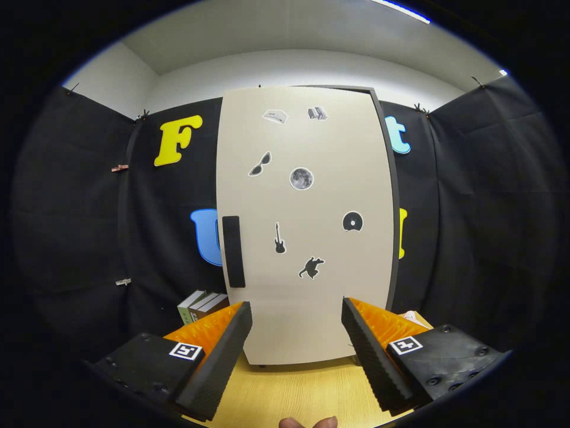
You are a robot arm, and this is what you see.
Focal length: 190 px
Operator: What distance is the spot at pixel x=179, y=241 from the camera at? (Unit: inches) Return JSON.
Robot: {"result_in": 33}
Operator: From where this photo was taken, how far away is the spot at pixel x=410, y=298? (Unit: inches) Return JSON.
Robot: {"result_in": 30}
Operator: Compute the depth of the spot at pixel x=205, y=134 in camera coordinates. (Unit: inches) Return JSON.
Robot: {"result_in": 32}
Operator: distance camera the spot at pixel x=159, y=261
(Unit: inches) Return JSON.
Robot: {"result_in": 32}
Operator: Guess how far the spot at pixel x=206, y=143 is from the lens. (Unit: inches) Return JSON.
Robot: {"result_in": 32}
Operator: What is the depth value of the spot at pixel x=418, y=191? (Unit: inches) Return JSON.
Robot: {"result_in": 30}
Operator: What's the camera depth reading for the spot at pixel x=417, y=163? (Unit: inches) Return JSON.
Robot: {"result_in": 30}
